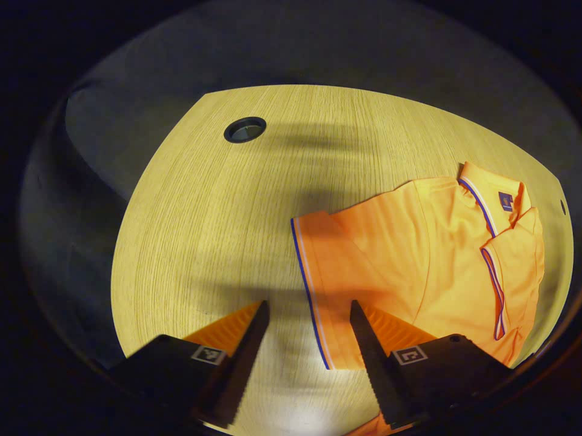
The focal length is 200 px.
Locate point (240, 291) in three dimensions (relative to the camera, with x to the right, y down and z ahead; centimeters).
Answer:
(-5.5, 8.6, 18.5)

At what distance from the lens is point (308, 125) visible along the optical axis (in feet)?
0.83

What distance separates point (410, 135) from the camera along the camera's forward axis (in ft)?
0.76

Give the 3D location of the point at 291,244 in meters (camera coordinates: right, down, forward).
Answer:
(0.000, 0.031, 0.198)

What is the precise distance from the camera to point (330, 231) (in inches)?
7.50

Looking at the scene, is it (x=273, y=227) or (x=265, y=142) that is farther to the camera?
(x=265, y=142)

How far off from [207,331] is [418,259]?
0.20 meters

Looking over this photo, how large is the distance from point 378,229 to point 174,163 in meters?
0.31

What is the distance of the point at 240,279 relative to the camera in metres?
0.19

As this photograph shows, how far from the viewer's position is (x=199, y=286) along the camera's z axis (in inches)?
7.48

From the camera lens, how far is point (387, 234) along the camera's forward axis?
0.601 feet

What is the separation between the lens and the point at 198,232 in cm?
21.2

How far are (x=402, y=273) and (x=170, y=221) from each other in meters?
0.29

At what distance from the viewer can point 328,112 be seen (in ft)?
0.85

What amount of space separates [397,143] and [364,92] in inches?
6.05

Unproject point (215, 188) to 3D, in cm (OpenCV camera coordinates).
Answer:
(-9.6, -4.2, 23.1)

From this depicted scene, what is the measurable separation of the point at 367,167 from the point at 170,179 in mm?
279

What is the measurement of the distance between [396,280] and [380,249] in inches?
1.58

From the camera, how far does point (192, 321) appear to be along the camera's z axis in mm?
174

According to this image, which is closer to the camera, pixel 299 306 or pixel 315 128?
pixel 299 306

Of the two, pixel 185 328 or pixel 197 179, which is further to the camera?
pixel 197 179
